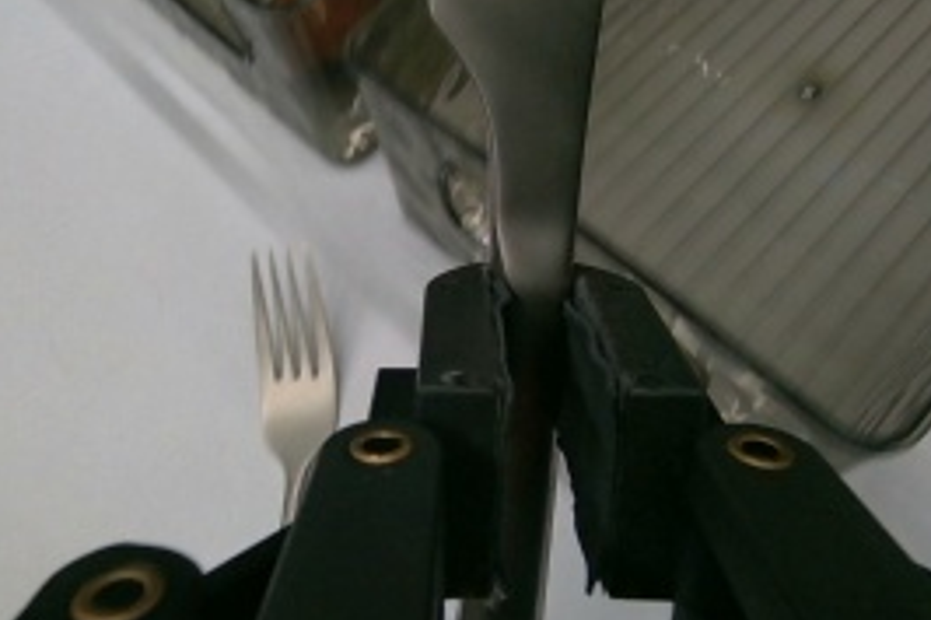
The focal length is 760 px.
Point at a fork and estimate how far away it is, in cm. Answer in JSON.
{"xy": [295, 345], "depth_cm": 24.0}
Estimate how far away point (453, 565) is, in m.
0.075
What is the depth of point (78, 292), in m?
0.261
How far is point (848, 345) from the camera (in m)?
0.221
